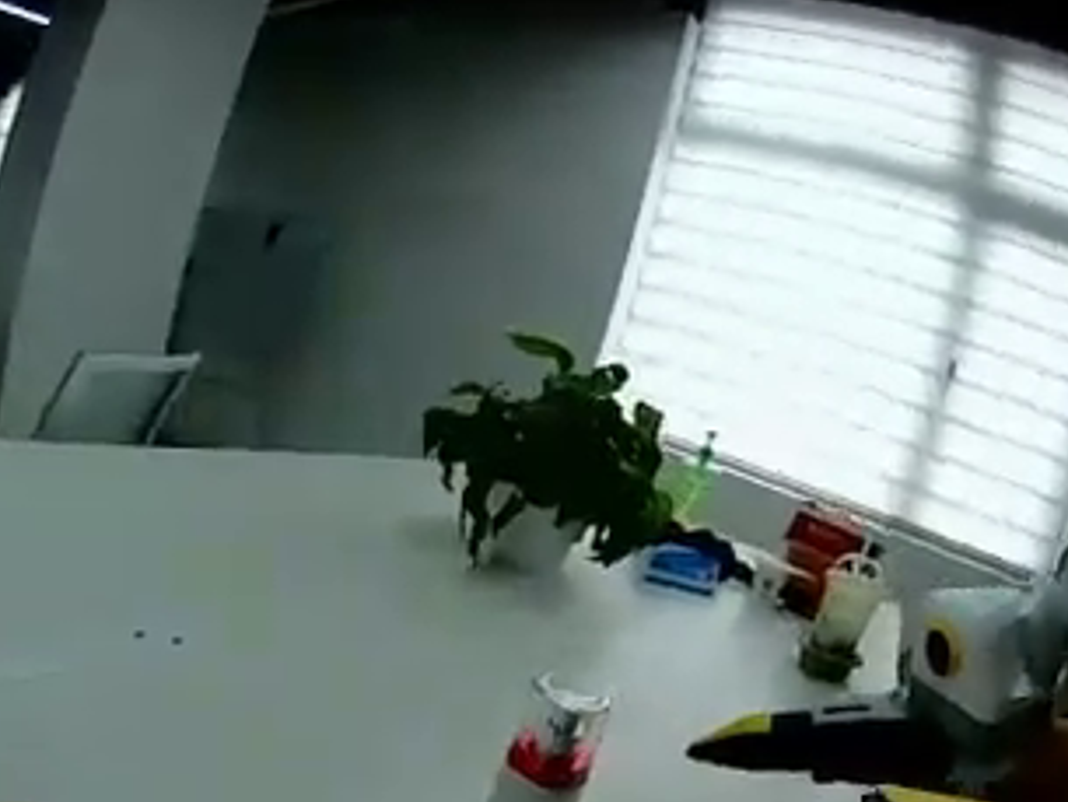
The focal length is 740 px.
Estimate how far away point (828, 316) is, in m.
2.255
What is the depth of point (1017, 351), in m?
1.888
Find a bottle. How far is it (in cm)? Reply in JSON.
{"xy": [548, 761], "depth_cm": 35.1}
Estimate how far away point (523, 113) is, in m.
2.839
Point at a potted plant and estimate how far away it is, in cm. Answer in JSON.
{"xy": [555, 464], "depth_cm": 101.8}
